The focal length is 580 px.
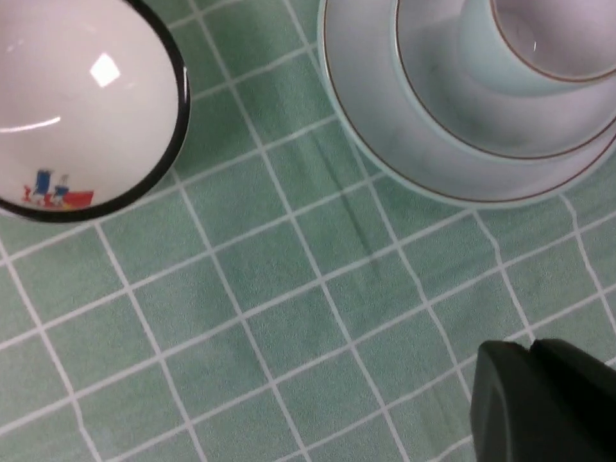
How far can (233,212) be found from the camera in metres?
0.31

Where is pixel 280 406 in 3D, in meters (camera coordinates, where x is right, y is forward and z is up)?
(-0.015, 0.313, -0.095)

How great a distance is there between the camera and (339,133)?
12.57 inches

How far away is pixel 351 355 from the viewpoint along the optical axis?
1.048 ft

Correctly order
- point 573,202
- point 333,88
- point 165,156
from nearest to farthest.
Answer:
point 165,156 < point 333,88 < point 573,202

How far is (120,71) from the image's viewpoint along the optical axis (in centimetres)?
27.7

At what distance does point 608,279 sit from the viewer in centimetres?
34.2

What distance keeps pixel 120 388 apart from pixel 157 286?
0.184ft

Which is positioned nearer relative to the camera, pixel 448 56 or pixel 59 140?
pixel 59 140

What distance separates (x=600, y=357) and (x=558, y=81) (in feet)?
0.59

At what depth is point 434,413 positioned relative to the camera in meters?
0.33

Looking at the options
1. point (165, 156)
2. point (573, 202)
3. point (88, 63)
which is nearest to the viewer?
point (165, 156)

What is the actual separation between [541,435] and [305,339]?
236 mm

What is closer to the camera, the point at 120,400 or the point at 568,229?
the point at 120,400

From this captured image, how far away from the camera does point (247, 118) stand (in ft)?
1.03

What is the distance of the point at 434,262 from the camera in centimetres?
32.7

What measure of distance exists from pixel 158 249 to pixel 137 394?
0.08m

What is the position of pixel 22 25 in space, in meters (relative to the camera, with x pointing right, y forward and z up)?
(-0.129, 0.262, 0.093)

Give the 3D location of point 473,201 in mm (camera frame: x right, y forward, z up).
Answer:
(89, 312, 16)

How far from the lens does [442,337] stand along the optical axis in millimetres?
327

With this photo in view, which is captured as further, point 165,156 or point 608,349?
point 608,349

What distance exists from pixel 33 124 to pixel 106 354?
121mm

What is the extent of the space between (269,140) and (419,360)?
0.15 meters
